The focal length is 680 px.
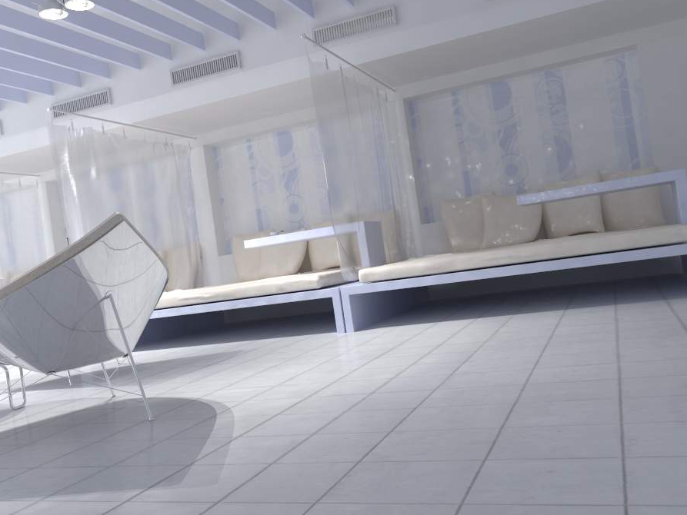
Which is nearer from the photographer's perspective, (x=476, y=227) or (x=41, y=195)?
(x=476, y=227)

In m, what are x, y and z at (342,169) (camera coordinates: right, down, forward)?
(-0.01, -0.62, 4.81)

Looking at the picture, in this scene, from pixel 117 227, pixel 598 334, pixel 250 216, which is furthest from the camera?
pixel 250 216

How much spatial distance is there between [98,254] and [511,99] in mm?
4674

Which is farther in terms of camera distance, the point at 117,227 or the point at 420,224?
the point at 420,224

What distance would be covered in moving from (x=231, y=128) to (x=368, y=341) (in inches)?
152

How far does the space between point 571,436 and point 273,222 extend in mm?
5728

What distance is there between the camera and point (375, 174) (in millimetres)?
5523

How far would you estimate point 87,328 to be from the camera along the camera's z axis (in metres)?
2.51

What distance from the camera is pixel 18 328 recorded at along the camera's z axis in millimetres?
2357

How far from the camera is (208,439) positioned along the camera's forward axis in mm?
2020

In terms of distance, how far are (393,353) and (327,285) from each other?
1.46 meters

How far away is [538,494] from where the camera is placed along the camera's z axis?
1.24m

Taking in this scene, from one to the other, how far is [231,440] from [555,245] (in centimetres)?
261

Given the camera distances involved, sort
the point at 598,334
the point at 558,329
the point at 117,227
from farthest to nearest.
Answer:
the point at 558,329 → the point at 598,334 → the point at 117,227

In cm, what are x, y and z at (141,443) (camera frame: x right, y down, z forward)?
(-62, 57, 209)

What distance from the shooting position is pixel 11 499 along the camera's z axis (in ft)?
5.47

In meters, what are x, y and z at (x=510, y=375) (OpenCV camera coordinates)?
(0.57, 0.40, 2.35)

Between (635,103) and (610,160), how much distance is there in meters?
0.51

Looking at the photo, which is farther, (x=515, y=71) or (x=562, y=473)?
(x=515, y=71)

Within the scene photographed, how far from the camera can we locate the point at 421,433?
5.79ft

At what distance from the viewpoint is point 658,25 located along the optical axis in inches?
218

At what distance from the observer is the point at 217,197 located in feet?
23.8
